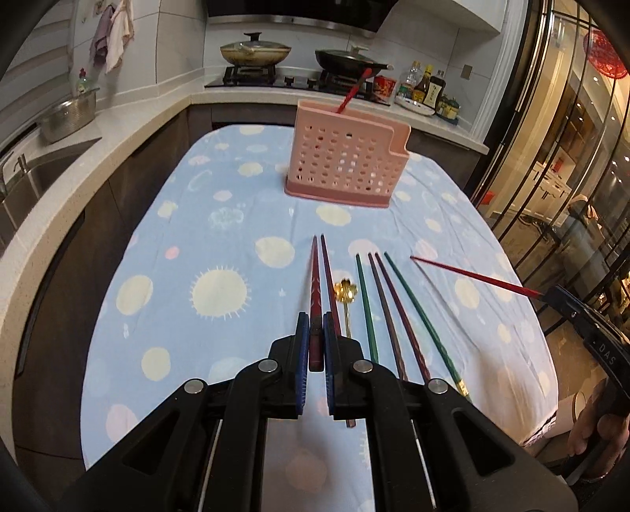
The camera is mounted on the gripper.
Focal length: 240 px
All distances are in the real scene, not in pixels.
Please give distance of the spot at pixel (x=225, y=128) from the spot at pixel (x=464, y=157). Roughly 41.2 in
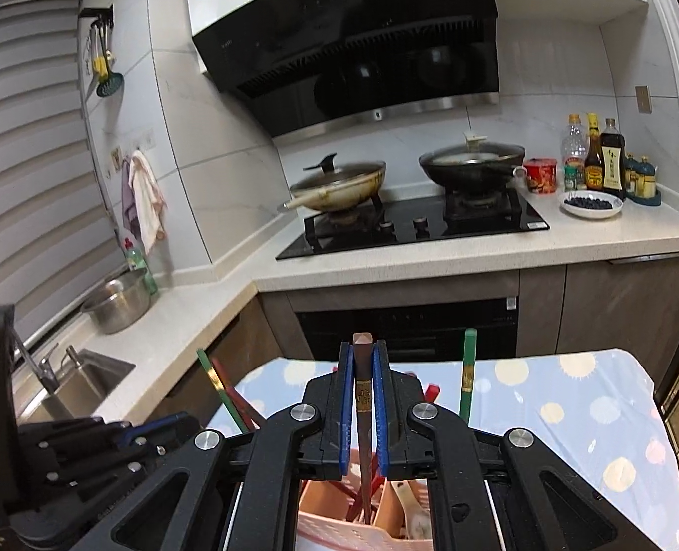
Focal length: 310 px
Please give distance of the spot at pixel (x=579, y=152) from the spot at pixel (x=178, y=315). Roughly 54.6 in
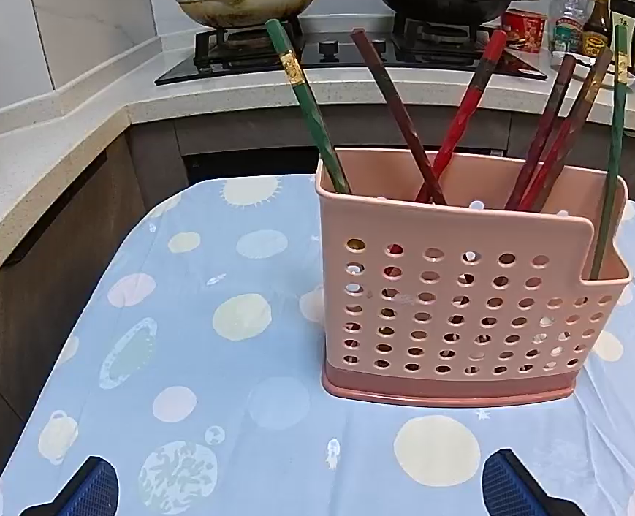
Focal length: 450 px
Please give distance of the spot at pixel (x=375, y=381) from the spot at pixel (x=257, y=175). Roughly 24.0 in
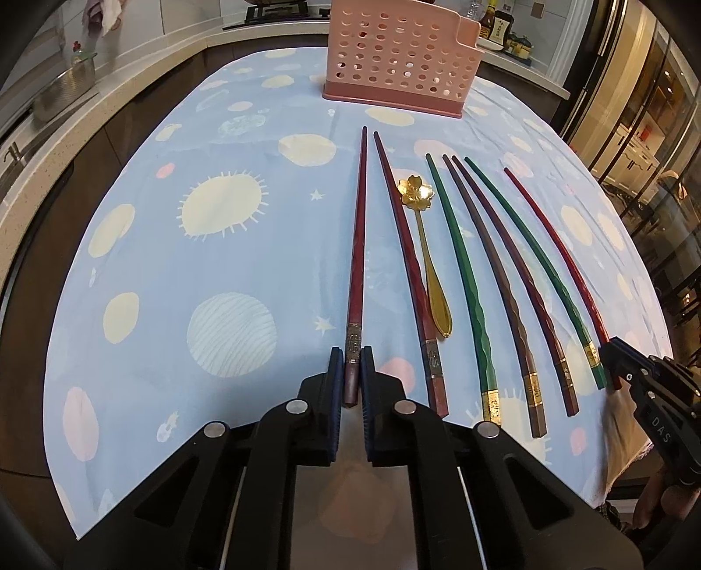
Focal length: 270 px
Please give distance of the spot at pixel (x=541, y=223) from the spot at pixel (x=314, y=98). Roughly 11.2 in
